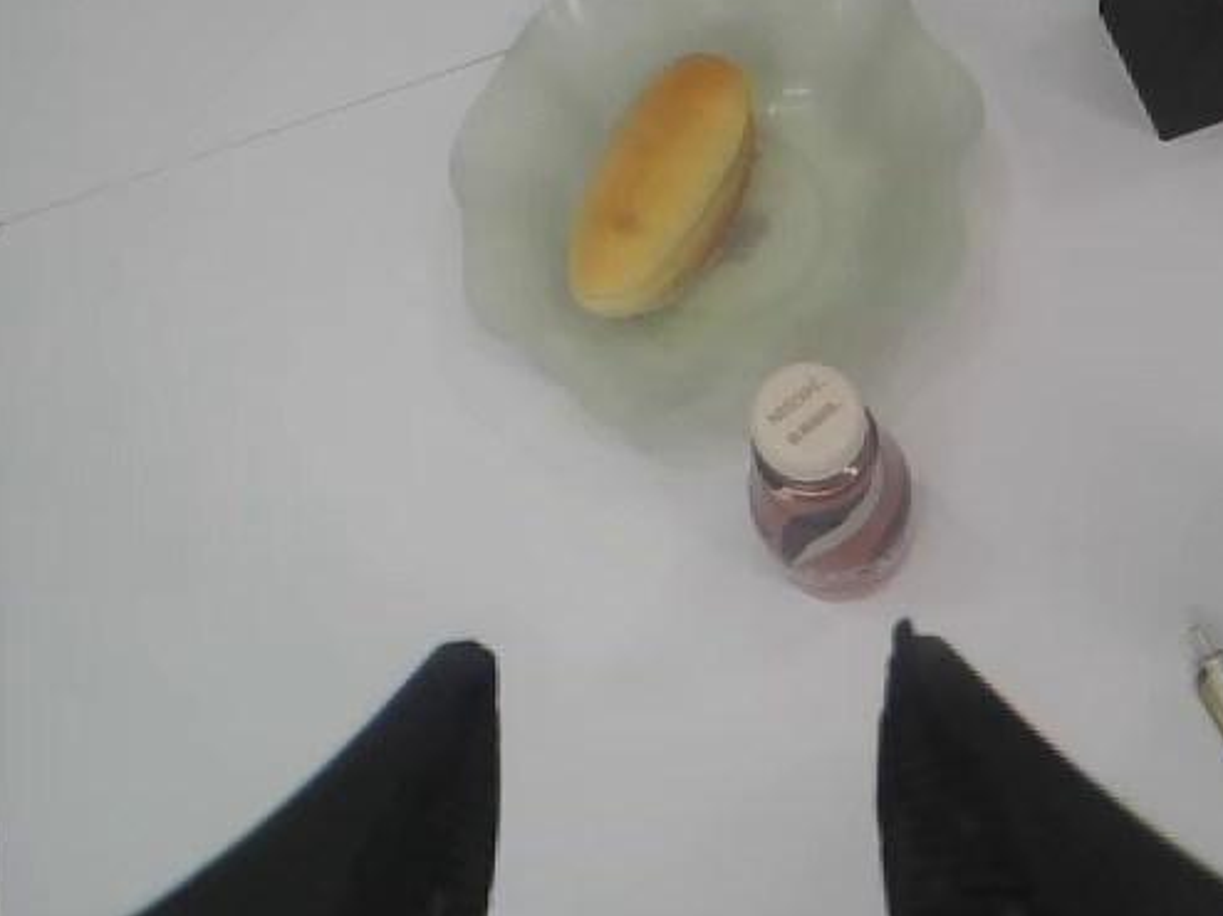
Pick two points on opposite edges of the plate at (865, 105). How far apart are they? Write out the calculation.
Physical size ≈ 20.9 cm
Edge pixels: (514, 42), (917, 311)
Size in pixels = √((917 − 514)² + (311 − 42)²) = 485 px
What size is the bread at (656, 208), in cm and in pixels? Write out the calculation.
Physical size ≈ 11.7 cm
Edge pixels: (606, 315), (726, 60)
Size in pixels = √((726 − 606)² + (315 − 60)²) = 282 px
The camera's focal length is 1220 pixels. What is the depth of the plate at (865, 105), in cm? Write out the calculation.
Distance = focal length × physical size ÷ size in pixels = 1220 × 20.9 ÷ 485 = 52.6 cm
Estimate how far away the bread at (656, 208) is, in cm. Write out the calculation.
Distance = focal length × physical size ÷ size in pixels = 1220 × 11.7 ÷ 282 = 50.6 cm
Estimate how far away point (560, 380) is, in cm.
48.5
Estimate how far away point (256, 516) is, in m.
0.548
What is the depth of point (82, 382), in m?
0.587
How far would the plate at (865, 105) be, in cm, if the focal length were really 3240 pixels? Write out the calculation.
Distance = focal length × physical size ÷ size in pixels = 3240 × 20.9 ÷ 485 = 139.6 cm
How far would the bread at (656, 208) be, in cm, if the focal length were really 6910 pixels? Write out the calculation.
Distance = focal length × physical size ÷ size in pixels = 6910 × 11.7 ÷ 282 = 286.7 cm
